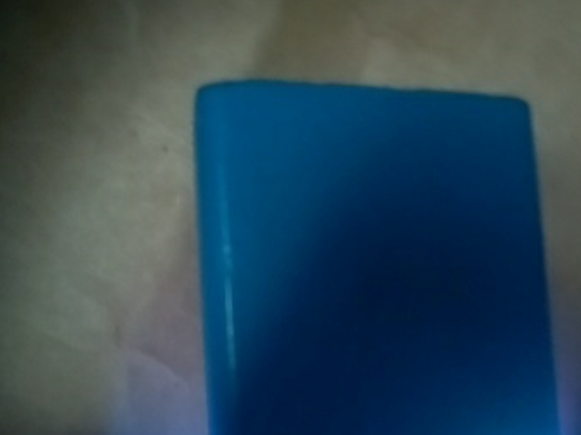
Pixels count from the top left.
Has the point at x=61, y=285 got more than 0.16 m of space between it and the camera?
no

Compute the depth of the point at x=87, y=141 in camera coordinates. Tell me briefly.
In this image, the depth of the point at x=87, y=141 is roughly 7.4 cm.

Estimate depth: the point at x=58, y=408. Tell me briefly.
Looking through the camera, the point at x=58, y=408 is about 6.9 cm away.

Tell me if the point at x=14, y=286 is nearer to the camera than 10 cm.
yes

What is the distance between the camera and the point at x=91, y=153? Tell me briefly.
The distance between the lens and the point at x=91, y=153 is 7.4 cm.

